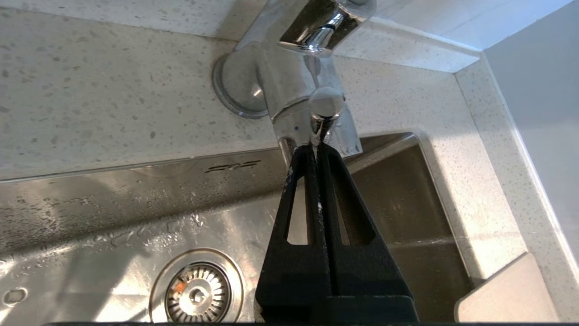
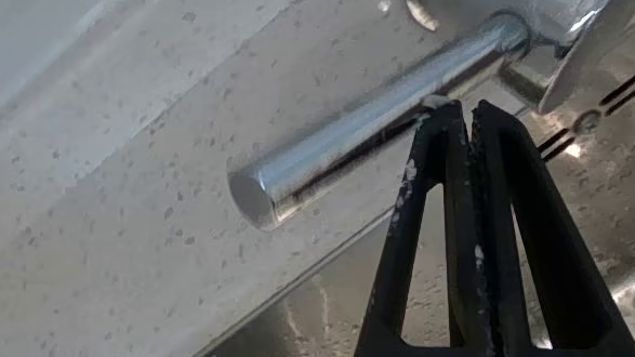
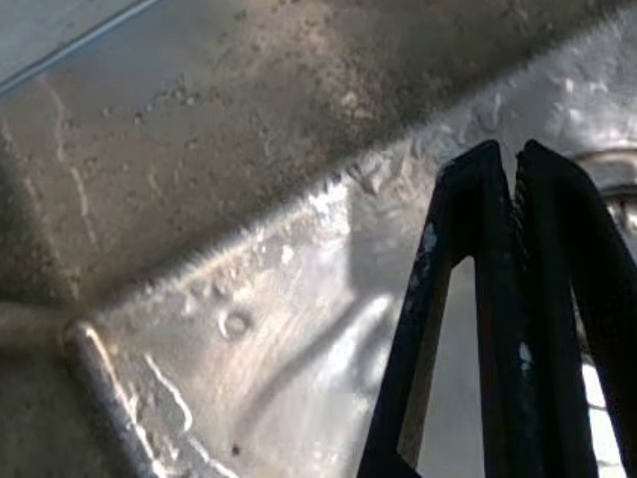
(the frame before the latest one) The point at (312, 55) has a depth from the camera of 26 cm.
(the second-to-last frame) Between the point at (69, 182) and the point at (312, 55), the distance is 11 cm.
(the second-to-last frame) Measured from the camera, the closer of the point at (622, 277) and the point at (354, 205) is the point at (354, 205).
